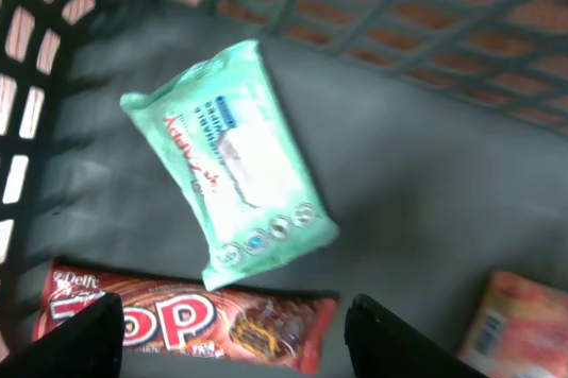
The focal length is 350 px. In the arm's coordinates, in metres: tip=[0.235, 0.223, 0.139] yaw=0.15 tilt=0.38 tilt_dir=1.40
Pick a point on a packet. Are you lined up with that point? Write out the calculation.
Packet: at (211, 123)
Spot straight below the gripper: (210, 238)
Gap right in the picture ≈ 0.000 m
Gap up in the picture ≈ 0.061 m
Picture right, in the arm's axes = (cos(yaw), sin(yaw)) = (cos(0.15), sin(0.15)) = (0.989, 0.149)
Picture up, in the arm's axes = (-sin(yaw), cos(yaw)) = (-0.149, 0.989)
Move = gap right × picture right + gap up × picture up = 0.000 × (0.989, 0.149) + 0.061 × (-0.149, 0.989) = (-0.009, 0.060) m
Goal = tip + move = (0.235, 0.223) + (-0.009, 0.060) = (0.226, 0.283) m
Distance to move = √((-0.009)² + 0.060²) = 0.061 m
Lined up (within 0.02 m)? 0.061 ≥ 0.02, so no
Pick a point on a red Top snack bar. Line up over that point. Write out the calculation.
Red Top snack bar: at (250, 327)
Spot straight below the gripper: (210, 238)
Gap right in the picture ≈ 0.025 m
Gap up in the picture ≈ -0.057 m
Picture right, in the arm's axes = (cos(yaw), sin(yaw)) = (cos(0.15), sin(0.15)) = (0.989, 0.149)
Picture up, in the arm's axes = (-sin(yaw), cos(yaw)) = (-0.149, 0.989)
Move = gap right × picture right + gap up × picture up = 0.025 × (0.989, 0.149) + (-0.057) × (-0.149, 0.989) = (0.033, -0.053) m
Goal = tip + move = (0.235, 0.223) + (0.033, -0.053) = (0.268, 0.170) m
Distance to move = √(0.033² + (-0.053)²) = 0.062 m
Lined up already (within 0.02 m)? 0.062 ≥ 0.02, so no
